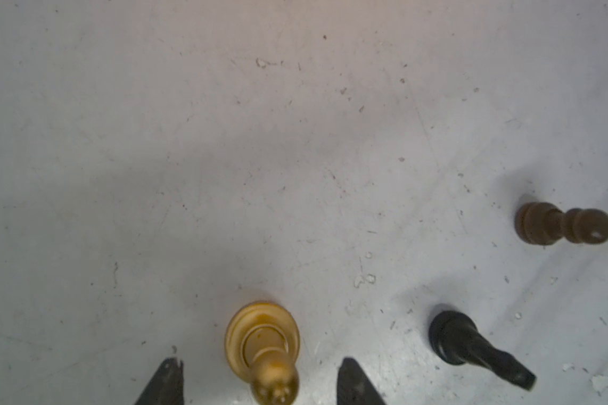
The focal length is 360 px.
[request] How far away from the fingertips is the upright gold pawn at x=262, y=341? [metres]
[reply] 0.015 metres
